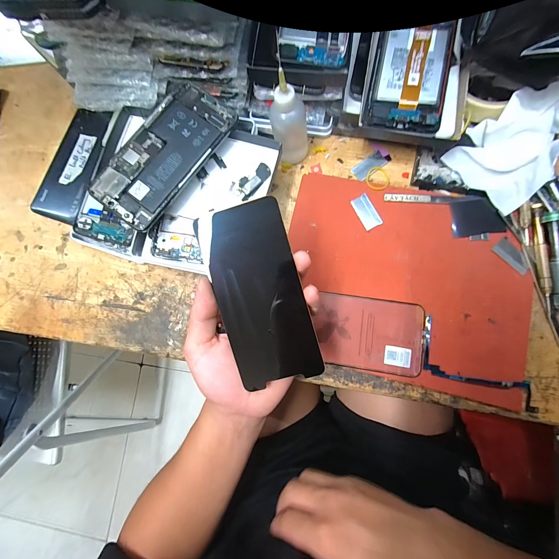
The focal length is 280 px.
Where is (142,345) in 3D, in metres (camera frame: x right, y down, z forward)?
(-0.154, 0.074, 0.311)

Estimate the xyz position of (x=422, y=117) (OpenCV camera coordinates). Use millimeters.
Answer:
(136, -154, 262)

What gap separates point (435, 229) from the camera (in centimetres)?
29.3

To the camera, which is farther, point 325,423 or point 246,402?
point 325,423

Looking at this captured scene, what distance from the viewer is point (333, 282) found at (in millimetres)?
295

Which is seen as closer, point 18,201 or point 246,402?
point 246,402

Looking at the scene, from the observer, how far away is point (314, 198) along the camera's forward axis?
313mm

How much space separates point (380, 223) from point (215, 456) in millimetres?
285

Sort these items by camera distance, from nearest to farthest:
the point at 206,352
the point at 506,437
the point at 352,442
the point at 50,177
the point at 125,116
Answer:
the point at 206,352
the point at 125,116
the point at 50,177
the point at 352,442
the point at 506,437

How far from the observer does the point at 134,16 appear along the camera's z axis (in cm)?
24.5

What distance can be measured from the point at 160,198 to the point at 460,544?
39.2cm

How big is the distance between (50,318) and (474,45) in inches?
20.17

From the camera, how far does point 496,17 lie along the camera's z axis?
22.3 centimetres

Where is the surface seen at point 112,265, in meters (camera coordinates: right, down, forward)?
(-0.200, -0.017, 0.330)

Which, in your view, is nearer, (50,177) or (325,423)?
(50,177)

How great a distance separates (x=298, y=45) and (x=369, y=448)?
502 millimetres

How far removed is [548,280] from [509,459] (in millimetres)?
505

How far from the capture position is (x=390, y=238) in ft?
0.971

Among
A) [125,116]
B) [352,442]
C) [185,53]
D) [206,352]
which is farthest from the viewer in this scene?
[352,442]

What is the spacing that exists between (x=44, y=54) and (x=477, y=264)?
534 millimetres

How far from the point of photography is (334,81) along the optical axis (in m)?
0.283

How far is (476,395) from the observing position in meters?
0.267

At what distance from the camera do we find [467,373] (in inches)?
10.57
